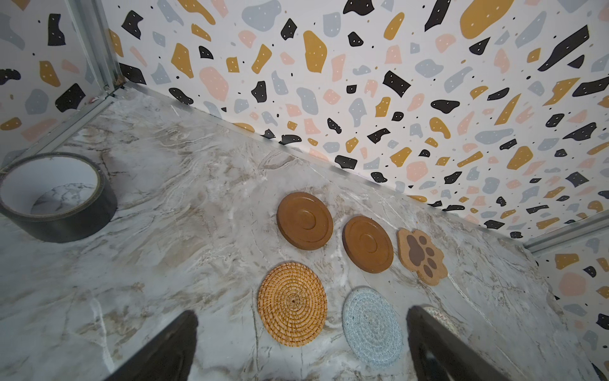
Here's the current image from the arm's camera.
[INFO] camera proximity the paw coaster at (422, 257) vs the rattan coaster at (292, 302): The rattan coaster
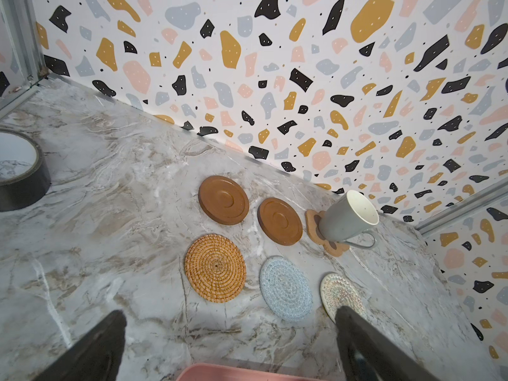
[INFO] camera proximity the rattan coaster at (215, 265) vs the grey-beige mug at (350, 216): The rattan coaster
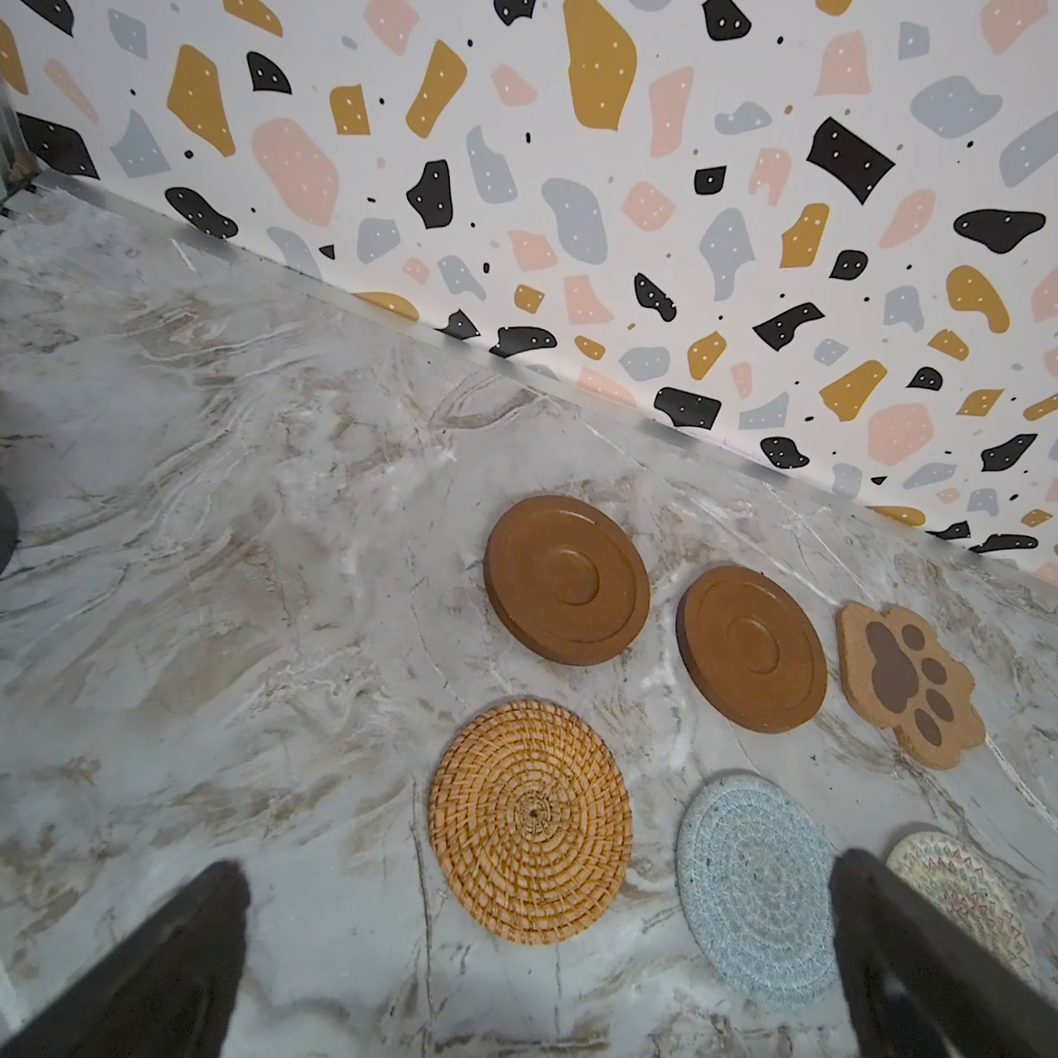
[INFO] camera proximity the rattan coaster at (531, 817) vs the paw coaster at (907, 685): The rattan coaster
